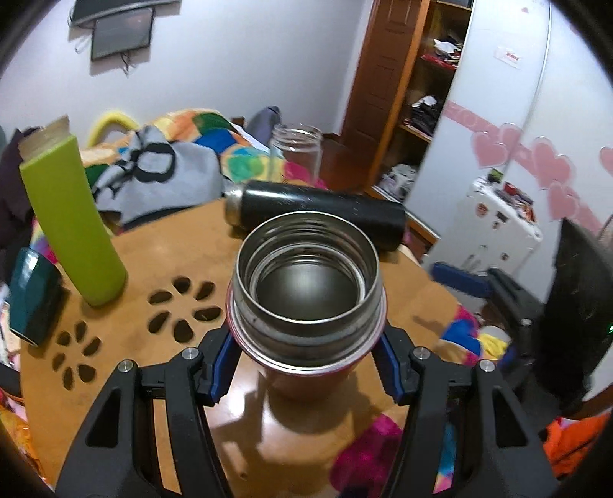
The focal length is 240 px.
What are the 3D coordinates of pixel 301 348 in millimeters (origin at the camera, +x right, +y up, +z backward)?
(-2, -29, -65)

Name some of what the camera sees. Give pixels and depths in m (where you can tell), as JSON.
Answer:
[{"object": "red steel cup", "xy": [307, 276], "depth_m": 0.114}, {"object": "glass jar", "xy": [297, 153]}]

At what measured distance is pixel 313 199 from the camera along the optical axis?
25.3 centimetres

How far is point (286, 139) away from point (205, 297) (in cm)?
20.3

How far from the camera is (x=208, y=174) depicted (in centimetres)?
45.3

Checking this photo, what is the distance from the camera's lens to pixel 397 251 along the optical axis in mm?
303

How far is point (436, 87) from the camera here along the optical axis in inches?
46.78

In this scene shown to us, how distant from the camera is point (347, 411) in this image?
5.83 inches

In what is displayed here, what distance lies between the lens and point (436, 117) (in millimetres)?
1163

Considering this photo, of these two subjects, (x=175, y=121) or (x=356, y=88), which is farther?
(x=356, y=88)

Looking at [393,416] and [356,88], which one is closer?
[393,416]

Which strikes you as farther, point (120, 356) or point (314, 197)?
point (314, 197)

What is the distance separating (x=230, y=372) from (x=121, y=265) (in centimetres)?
20.1

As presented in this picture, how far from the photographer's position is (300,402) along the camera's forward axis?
0.493ft

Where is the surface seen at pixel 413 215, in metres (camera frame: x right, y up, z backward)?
(0.711, 0.218, -1.443)

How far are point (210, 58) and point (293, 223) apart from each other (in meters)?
1.781

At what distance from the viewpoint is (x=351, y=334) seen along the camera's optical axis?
0.225 ft

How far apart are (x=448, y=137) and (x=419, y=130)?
0.901 ft
